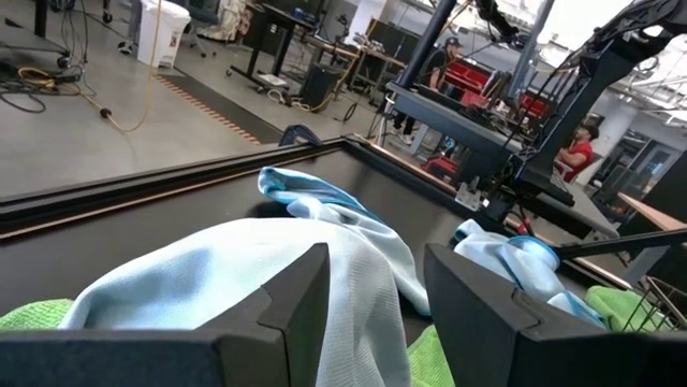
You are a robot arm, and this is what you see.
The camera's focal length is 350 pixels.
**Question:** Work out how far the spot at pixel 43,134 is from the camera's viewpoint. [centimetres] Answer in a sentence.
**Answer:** From where the picture was taken, the spot at pixel 43,134 is about 185.5 cm away.

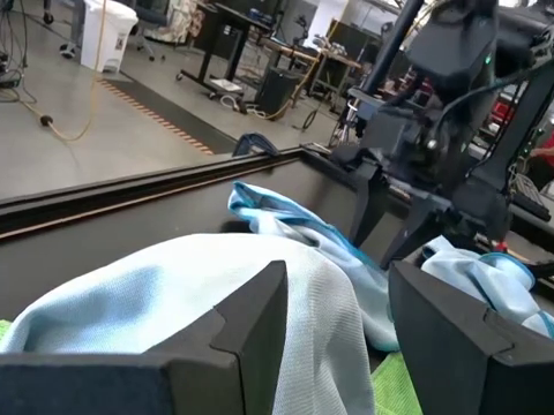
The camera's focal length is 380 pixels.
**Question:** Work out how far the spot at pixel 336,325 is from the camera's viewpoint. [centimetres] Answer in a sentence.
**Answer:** From where the picture was taken, the spot at pixel 336,325 is about 15.2 cm away.

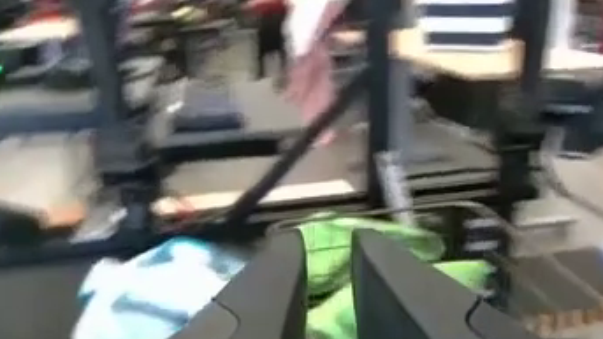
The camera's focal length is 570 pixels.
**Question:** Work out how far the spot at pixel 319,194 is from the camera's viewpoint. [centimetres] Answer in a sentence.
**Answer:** From where the picture was taken, the spot at pixel 319,194 is about 94.5 cm away.

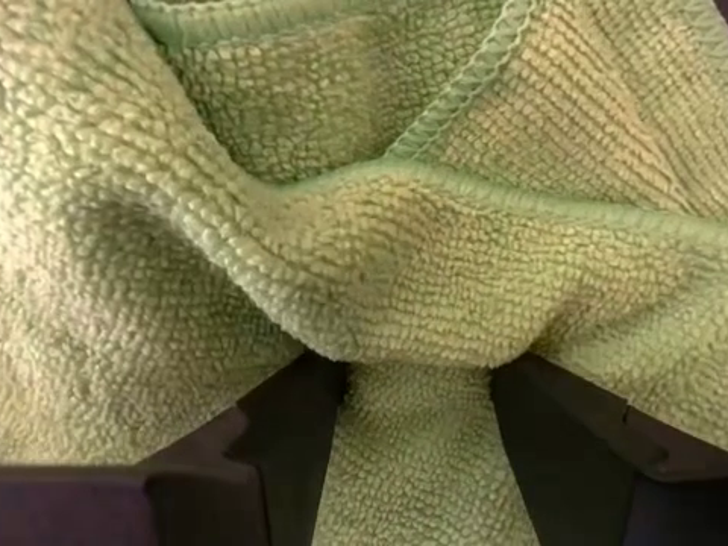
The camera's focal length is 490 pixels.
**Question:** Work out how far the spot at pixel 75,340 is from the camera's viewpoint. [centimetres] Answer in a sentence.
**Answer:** From where the picture was taken, the spot at pixel 75,340 is about 9.1 cm away.

